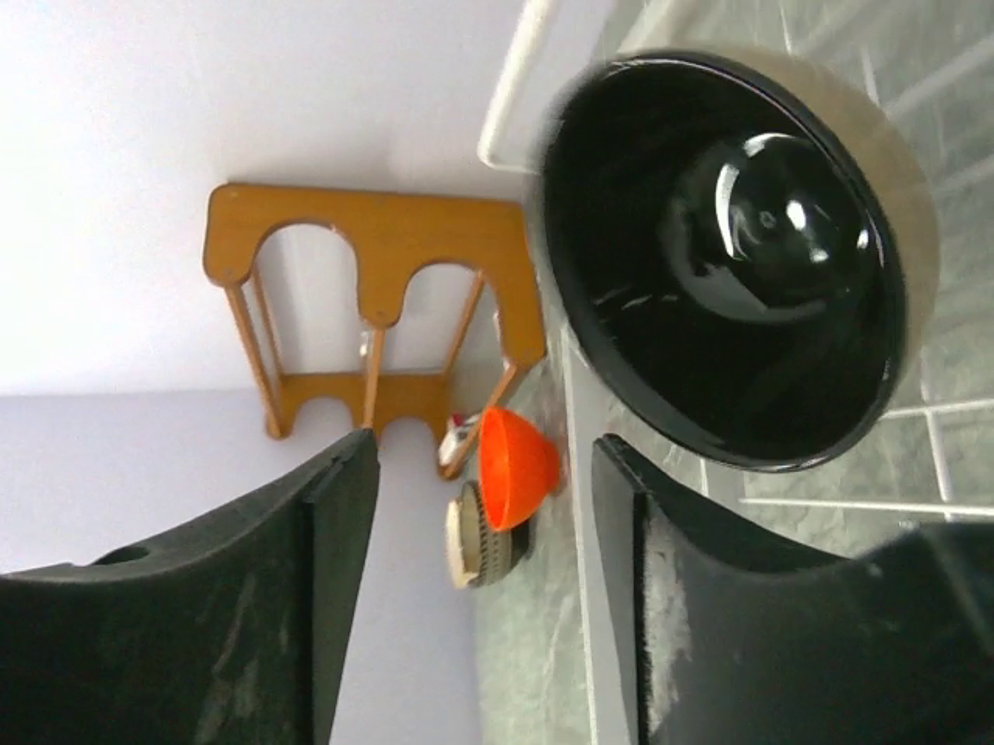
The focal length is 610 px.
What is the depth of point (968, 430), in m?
0.190
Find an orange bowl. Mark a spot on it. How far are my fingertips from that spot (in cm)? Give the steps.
Where the fingertips would meet: at (495, 437), depth: about 14.9 cm
Orange bowl: at (519, 461), depth: about 51.8 cm
Forward = object depth - fingertip depth = 51.8 - 14.9 = 36.9 cm
Right of the fingertips: about 1.2 cm
Down from the fingertips: about 6.2 cm
Straight-line distance = sqrt(forward^2 + right^2 + down^2) = sqrt(36.9^2 + 1.2^2 + 6.2^2) = 37.4 cm
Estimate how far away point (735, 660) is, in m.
0.064
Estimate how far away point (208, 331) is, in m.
0.819
